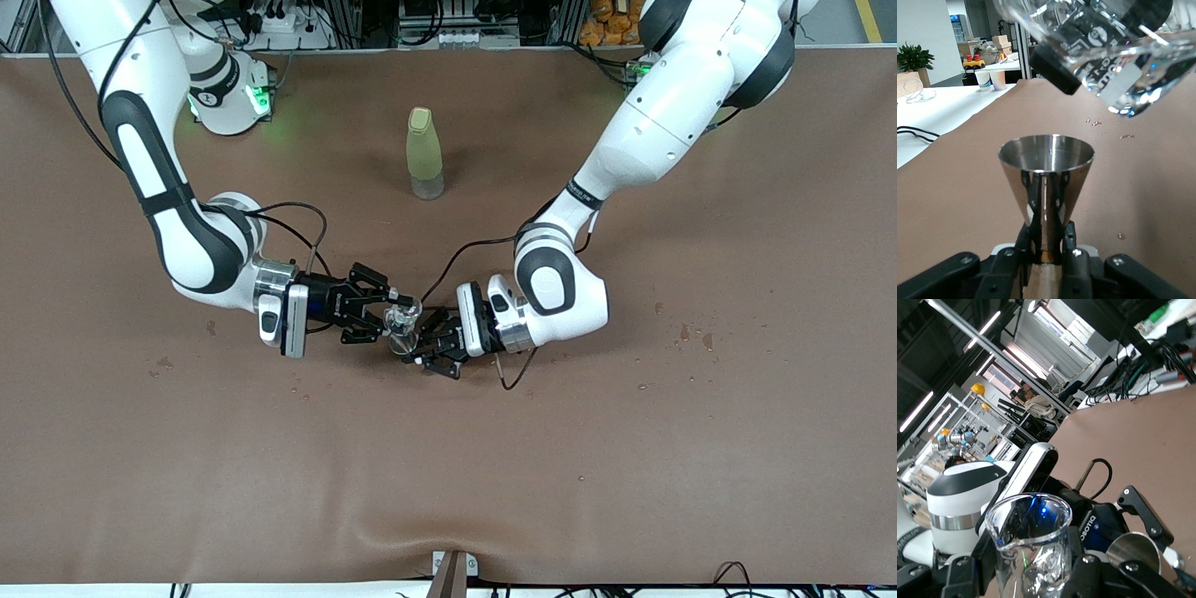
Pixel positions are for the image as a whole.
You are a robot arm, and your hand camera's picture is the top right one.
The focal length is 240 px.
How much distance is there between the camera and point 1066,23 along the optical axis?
16.6 cm

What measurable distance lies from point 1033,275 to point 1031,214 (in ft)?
0.138

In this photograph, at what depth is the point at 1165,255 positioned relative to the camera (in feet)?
0.839

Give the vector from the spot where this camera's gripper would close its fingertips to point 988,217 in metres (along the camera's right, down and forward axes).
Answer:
(-0.083, 0.033, 0.185)

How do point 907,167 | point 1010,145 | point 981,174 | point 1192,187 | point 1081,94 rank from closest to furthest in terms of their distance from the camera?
point 1010,145 → point 1192,187 → point 981,174 → point 907,167 → point 1081,94

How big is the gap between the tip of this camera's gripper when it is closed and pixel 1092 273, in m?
0.062

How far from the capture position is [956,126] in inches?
28.96

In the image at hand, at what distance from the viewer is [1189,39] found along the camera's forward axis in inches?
6.10

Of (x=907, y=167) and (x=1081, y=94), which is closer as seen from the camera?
(x=907, y=167)

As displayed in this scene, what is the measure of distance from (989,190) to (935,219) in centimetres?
9.0

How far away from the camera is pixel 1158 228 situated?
11.45 inches

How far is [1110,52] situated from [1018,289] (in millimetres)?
153

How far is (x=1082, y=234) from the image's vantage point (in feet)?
0.979

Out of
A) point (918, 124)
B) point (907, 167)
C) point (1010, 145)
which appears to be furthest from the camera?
point (918, 124)

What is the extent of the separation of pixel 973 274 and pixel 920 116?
88.3 cm

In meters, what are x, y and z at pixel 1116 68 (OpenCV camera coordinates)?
(0.049, -0.057, 0.167)

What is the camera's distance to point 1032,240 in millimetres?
142

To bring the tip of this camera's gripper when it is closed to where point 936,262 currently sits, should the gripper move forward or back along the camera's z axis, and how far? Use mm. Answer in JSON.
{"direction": "forward", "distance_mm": 125}

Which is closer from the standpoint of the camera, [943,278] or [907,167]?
[943,278]

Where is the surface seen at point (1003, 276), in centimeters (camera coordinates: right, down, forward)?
(-1.7, 5.0, 9.5)

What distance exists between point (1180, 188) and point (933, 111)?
0.858 m

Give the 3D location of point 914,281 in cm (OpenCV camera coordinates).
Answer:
(-5.3, 5.3, 10.0)

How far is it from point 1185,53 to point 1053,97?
0.760m

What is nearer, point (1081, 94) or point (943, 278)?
point (943, 278)

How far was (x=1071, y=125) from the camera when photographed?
633 millimetres

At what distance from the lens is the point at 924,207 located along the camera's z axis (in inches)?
15.24

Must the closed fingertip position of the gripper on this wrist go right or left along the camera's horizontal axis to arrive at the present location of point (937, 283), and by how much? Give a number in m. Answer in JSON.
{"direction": "left", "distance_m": 0.045}
